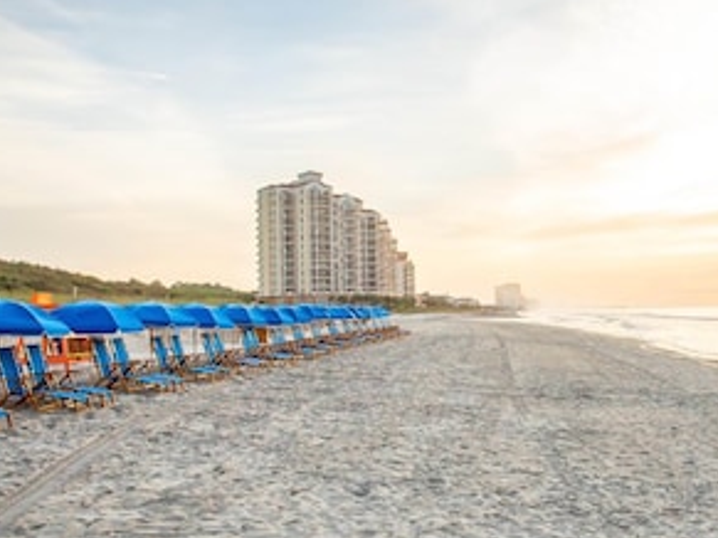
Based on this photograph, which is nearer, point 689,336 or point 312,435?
point 312,435

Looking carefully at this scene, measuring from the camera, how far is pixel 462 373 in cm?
2017

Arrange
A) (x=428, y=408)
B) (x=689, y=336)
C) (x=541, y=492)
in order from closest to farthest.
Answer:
(x=541, y=492) < (x=428, y=408) < (x=689, y=336)

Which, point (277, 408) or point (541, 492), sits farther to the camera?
point (277, 408)

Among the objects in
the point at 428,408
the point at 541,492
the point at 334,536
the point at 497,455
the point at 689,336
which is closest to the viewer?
the point at 334,536

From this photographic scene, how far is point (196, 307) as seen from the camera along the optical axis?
2163 cm

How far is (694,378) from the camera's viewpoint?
61.0ft

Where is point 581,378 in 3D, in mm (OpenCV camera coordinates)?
(6643, 3316, 18775)

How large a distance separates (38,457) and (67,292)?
199 ft

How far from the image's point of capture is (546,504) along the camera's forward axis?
7.05 meters

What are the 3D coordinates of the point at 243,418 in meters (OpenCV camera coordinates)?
(-2.06, 2.92, 13.17)

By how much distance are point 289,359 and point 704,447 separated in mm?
18699

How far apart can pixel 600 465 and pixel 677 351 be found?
964 inches

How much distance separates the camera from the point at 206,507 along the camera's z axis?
7469 mm

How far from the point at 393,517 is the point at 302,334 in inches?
1061

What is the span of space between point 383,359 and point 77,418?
14.4 m

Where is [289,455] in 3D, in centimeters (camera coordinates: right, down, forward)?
(-92, 275, 986)

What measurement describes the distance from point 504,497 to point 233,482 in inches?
131

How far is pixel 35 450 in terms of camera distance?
10648mm

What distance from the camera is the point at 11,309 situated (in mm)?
13893

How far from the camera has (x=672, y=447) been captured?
9643 millimetres

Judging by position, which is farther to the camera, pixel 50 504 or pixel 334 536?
pixel 50 504

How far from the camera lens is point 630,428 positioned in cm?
1131
